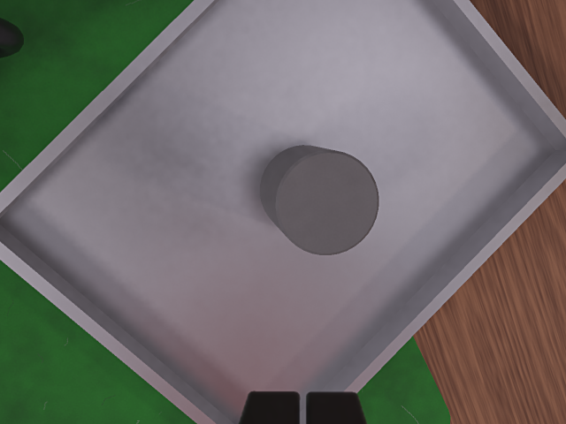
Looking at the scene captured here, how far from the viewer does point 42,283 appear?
0.915 feet

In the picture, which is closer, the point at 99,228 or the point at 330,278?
the point at 99,228

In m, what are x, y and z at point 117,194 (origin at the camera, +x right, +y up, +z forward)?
(-0.079, 0.008, 0.297)

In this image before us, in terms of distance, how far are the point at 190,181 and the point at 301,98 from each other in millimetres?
68

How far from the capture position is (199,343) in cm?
31.4

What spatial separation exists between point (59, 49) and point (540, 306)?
0.945ft

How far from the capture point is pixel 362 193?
26.2 centimetres

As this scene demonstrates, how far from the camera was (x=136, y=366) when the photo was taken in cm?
29.2

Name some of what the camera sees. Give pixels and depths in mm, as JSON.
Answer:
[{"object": "tray", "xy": [197, 227], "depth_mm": 305}, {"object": "cylinder", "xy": [319, 198], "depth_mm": 259}]

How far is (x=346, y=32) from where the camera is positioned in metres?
0.30

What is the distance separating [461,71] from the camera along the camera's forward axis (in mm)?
316

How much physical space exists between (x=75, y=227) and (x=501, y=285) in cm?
22.9

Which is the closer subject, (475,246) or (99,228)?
(99,228)

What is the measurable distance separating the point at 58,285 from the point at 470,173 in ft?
0.70

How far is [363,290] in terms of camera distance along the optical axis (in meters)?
0.33

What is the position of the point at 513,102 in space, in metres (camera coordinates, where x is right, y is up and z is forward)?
(0.122, 0.058, 0.323)

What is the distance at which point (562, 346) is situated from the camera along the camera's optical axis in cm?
35.5
